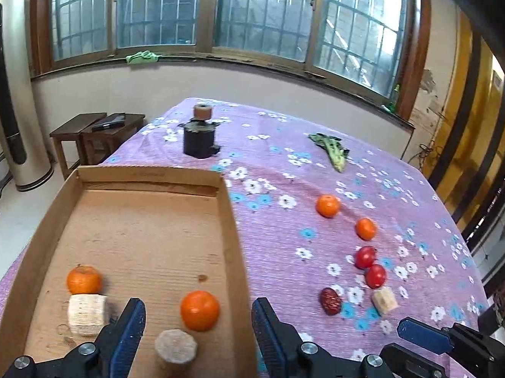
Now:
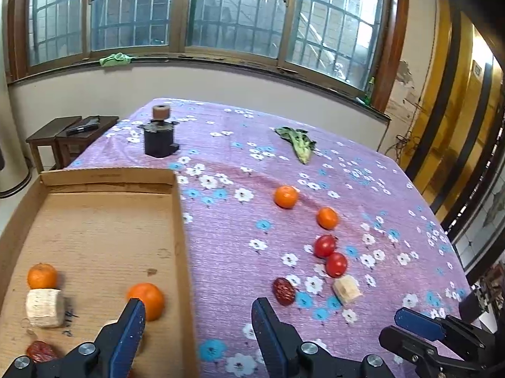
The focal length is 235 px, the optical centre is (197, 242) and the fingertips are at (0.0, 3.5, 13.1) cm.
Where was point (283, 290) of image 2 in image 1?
[331, 300]
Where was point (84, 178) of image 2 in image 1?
[124, 176]
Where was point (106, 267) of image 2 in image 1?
[153, 272]
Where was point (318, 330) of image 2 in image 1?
[360, 340]
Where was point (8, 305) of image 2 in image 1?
[42, 309]
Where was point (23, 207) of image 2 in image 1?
[58, 203]
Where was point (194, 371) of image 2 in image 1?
out of view
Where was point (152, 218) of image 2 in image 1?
[199, 222]
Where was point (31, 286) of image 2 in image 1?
[72, 290]
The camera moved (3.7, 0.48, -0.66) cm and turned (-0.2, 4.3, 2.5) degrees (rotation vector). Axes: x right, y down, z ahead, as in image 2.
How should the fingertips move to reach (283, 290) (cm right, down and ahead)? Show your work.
In image 1: (331, 300)
Lens distortion: too large to triangulate
Depth ≈ 22.7 cm
Right of the camera ≈ 8.8 cm
Down from the camera ≈ 5.0 cm
From the fingertips = (right, down, depth) - fingertips = (8.8, 5.0, 22.7) - (0.0, 3.5, 13.1) = (8.8, 1.5, 9.6) cm
Would closing now pinch that exact spot? no
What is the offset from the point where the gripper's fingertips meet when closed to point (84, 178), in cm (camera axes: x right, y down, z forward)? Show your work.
In image 1: (124, 176)
Lens distortion: too large to triangulate
Depth ≈ 29.6 cm
Right of the camera ≈ -16.0 cm
Down from the camera ≈ -9.0 cm
From the fingertips = (right, down, depth) - fingertips = (-16.0, -9.0, 29.6) - (0.0, 3.5, 13.1) = (-16.0, -12.5, 16.5) cm
Would closing now pinch that exact spot? no
